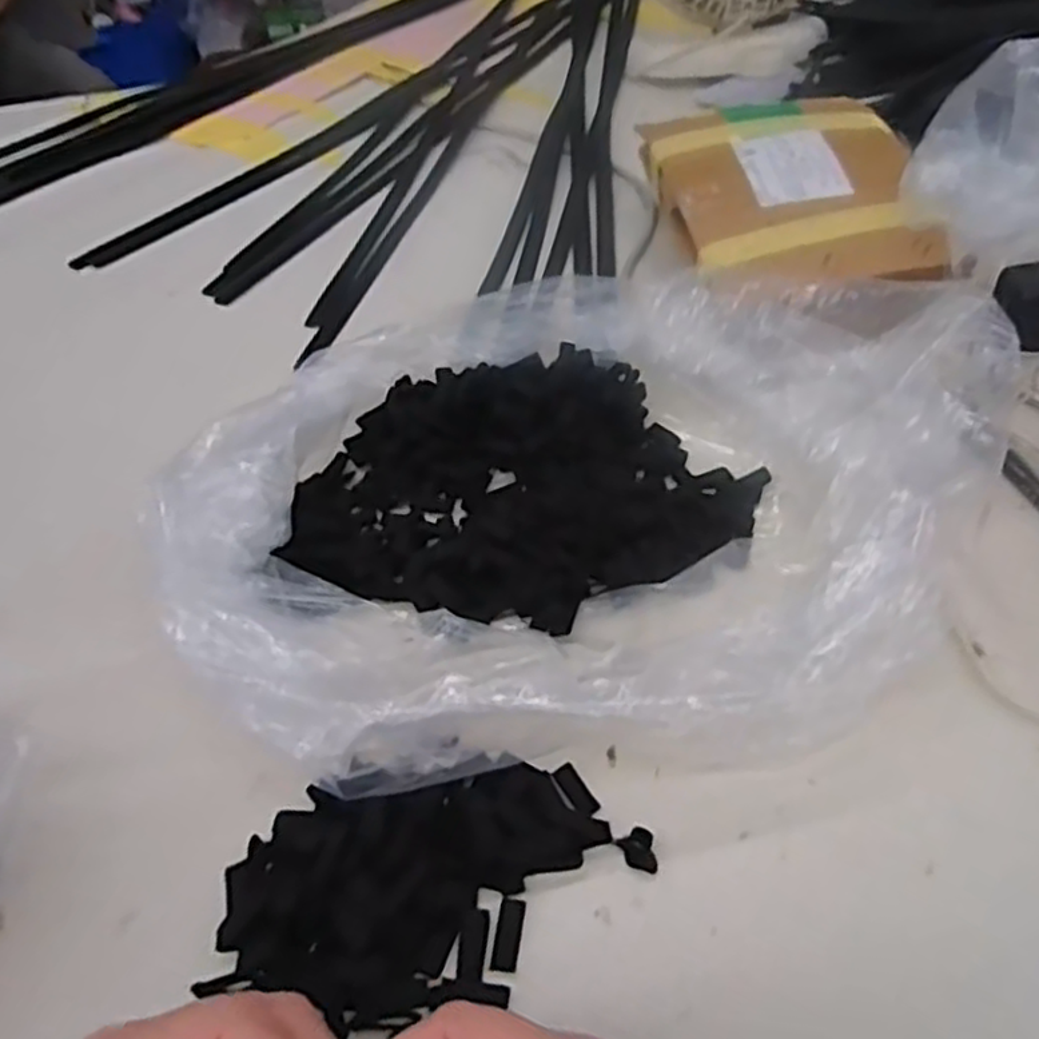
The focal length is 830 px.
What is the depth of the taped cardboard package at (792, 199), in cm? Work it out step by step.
Endpoints: (641, 157), (908, 157)
Real size ≈ 19.8 cm
Size in pixels = 908 - 641 = 267 px
Distance from the camera = focal length · real size / size in pixels = 830 · 19.8 / 267 = 61.6 cm
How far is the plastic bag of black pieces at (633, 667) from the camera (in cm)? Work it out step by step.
Endpoints: (155, 508), (997, 475)
Real size ≈ 44.9 cm
Size in pixels = √((997 - 155)² + (508 - 475)²) = 843 px
Distance from the camera = focal length · real size / size in pixels = 830 · 44.9 / 843 = 44.2 cm
